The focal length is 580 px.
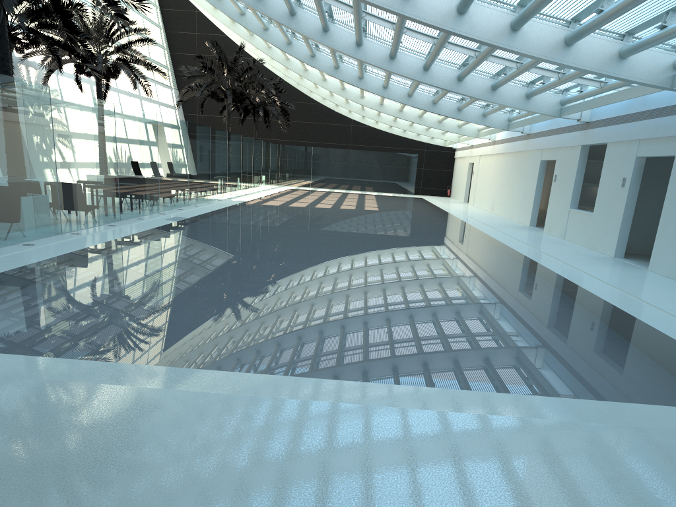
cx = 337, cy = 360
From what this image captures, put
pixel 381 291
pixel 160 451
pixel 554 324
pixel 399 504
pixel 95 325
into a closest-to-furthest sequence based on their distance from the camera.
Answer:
1. pixel 399 504
2. pixel 160 451
3. pixel 95 325
4. pixel 554 324
5. pixel 381 291

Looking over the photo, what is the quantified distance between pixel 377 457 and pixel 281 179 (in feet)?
125

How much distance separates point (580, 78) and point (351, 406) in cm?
1210

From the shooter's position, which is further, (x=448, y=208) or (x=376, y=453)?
(x=448, y=208)

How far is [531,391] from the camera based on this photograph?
4.85m

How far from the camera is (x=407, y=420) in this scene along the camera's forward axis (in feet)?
13.2

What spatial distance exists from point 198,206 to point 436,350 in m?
15.5

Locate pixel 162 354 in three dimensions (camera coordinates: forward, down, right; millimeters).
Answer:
(5114, -57, -1563)

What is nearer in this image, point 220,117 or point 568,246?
point 568,246

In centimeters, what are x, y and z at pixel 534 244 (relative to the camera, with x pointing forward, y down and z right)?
(1518, -306, 518)

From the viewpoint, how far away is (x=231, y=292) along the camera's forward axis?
7.61m

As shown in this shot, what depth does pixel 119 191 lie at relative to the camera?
1381cm

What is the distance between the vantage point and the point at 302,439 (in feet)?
11.9

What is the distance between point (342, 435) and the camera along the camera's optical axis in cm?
372

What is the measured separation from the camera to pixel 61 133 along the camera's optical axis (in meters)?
11.0

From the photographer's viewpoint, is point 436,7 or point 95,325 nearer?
point 95,325

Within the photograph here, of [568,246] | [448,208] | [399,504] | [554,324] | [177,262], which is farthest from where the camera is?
[448,208]

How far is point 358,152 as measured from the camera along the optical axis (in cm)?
3840

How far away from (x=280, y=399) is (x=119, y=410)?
1100mm

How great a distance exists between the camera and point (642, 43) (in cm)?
903

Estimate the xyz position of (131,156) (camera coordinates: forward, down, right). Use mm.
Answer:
(14339, -5094, -5140)

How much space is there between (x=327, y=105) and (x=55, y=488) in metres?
39.5

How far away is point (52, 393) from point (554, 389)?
13.0ft
